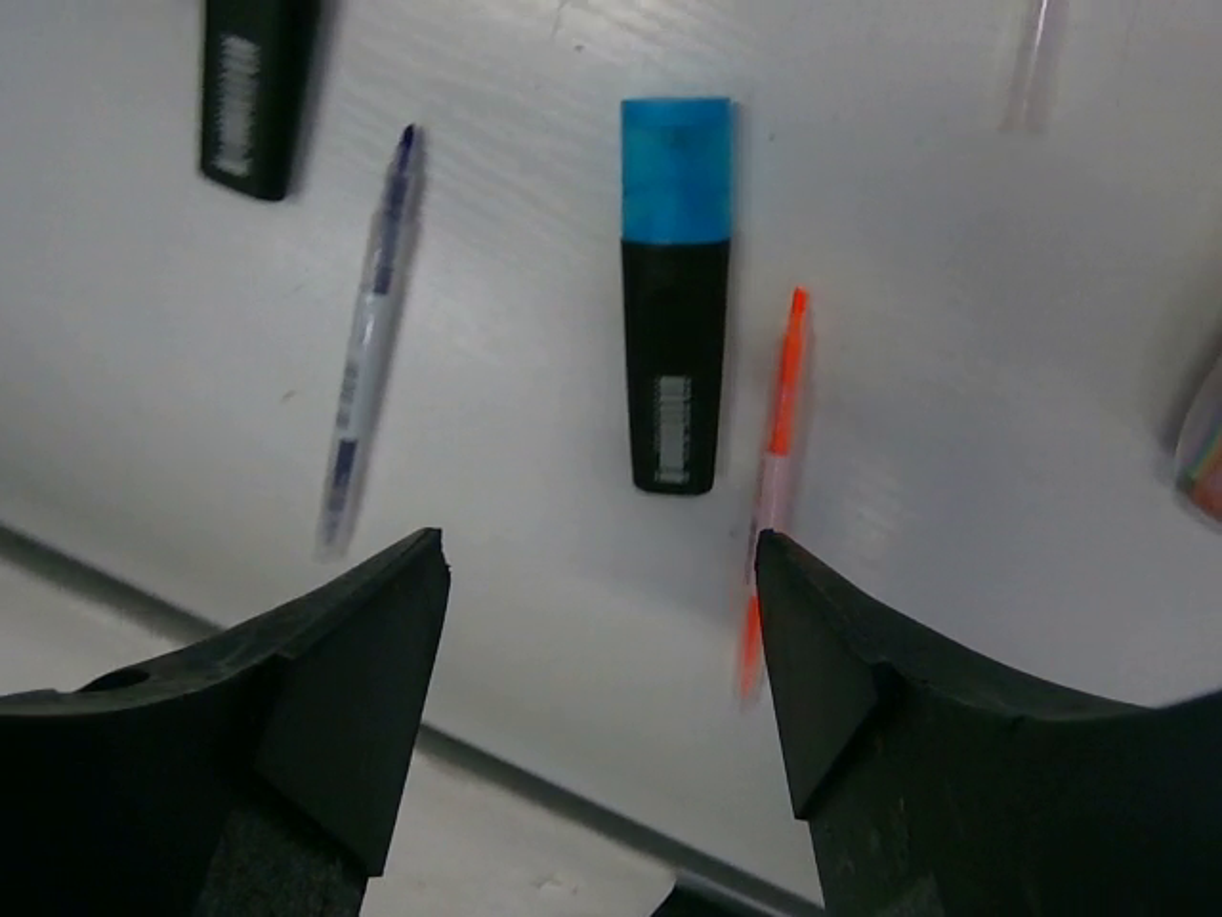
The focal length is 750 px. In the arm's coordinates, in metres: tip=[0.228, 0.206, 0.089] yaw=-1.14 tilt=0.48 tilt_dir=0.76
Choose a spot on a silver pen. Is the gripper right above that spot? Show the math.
Silver pen: at (371, 342)
Where the gripper would land: (646, 429)
Error right in the image ≈ -0.083 m
Error up in the image ≈ 0.018 m
Image right, in the arm's axes = (cos(yaw), sin(yaw)) = (cos(-1.14), sin(-1.14)) = (0.418, -0.909)
Image up, in the arm's axes = (-sin(yaw), cos(yaw)) = (0.909, 0.418)
Move = error right × image right + error up × image up = -0.083 × (0.418, -0.909) + 0.018 × (0.909, 0.418) = (-0.018, 0.083) m
Target = tip + move = (0.228, 0.206) + (-0.018, 0.083) = (0.210, 0.289) m
Distance to move = √((-0.018)² + 0.083²) = 0.085 m
Lined up (within 0.02 m)? 0.085 ≥ 0.02, so no
